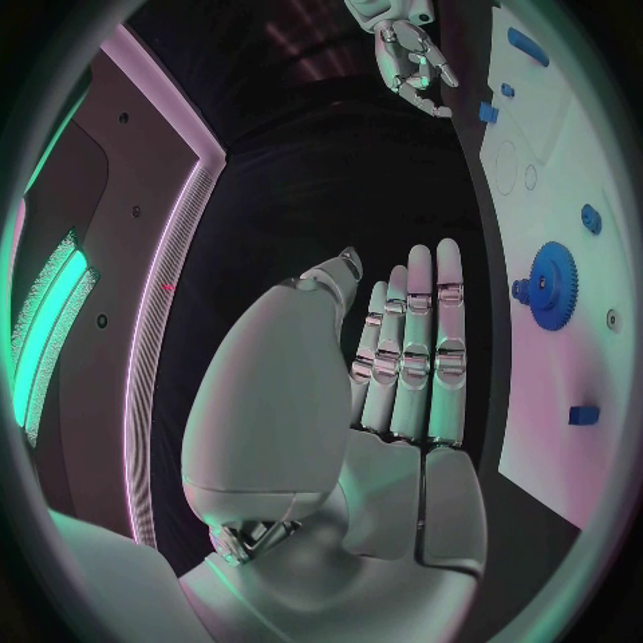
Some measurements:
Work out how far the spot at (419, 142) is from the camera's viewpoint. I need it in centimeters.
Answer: roughly 70.7 centimeters
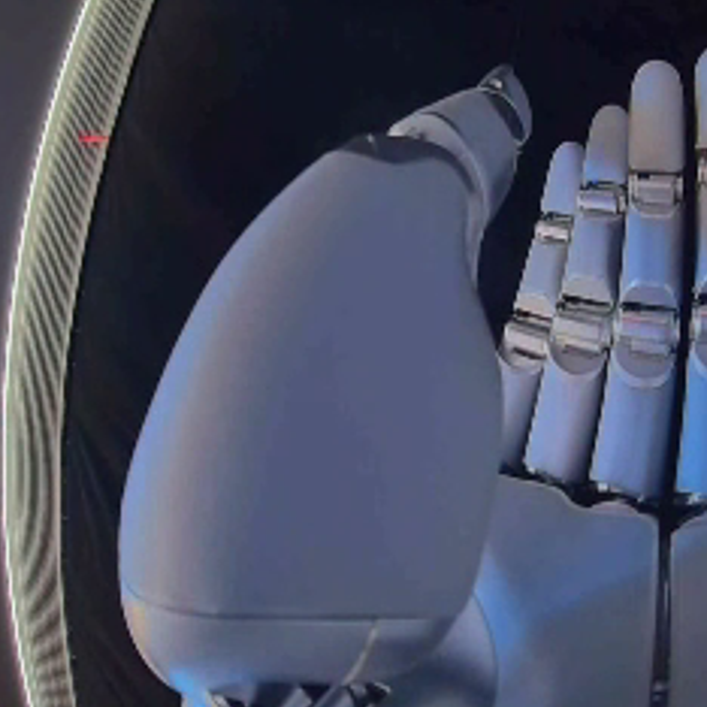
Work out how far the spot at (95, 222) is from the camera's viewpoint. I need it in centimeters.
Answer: roughly 129.0 centimeters
